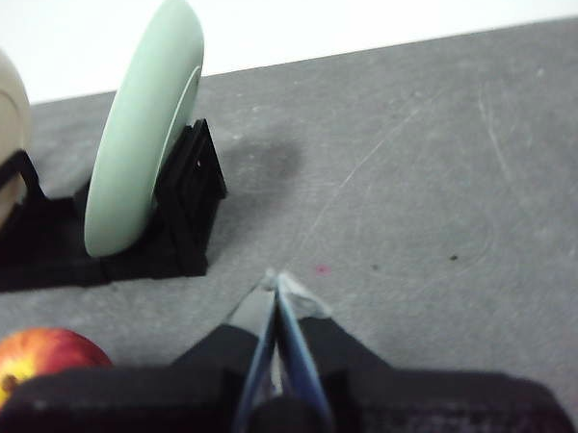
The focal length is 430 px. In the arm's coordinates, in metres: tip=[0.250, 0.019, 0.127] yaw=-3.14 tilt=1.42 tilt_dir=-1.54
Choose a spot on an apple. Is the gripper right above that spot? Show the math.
Apple: at (29, 353)
Where the gripper would land: below the image
Gap right in the image ≈ -0.129 m
Gap up in the image ≈ 0.041 m
Image right, in the arm's axes = (cos(yaw), sin(yaw)) = (cos(-3.14), sin(-3.14)) = (-1.000, -0.002)
Image up, in the arm's axes = (-sin(yaw), cos(yaw)) = (0.002, -1.000)
Move = gap right · image right + gap up · image up = -0.129 · (-1.000, -0.002) + 0.041 · (0.002, -1.000) = (0.129, -0.041) m
New position = tip + move = (0.250, 0.019) + (0.129, -0.041) = (0.379, -0.022) m
Distance to move = √(0.129² + (-0.041)²) = 0.135 m
Lined up (within 0.02 m)? 0.135 ≥ 0.02, so no
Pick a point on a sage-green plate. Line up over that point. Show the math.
Sage-green plate: at (152, 105)
Where the gripper would land: below the image
Gap right in the image ≈ -0.068 m
Gap up in the image ≈ 0.140 m
Image right, in the arm's axes = (cos(yaw), sin(yaw)) = (cos(-3.14), sin(-3.14)) = (-1.000, -0.002)
Image up, in the arm's axes = (-sin(yaw), cos(yaw)) = (0.002, -1.000)
Move = gap right · image right + gap up · image up = -0.068 · (-1.000, -0.002) + 0.140 · (0.002, -1.000) = (0.068, -0.140) m
New position = tip + move = (0.250, 0.019) + (0.068, -0.140) = (0.318, -0.121) m
Distance to move = √(0.068² + (-0.140)²) = 0.156 m
Already lined up (within 0.02 m)? 0.156 ≥ 0.02, so no
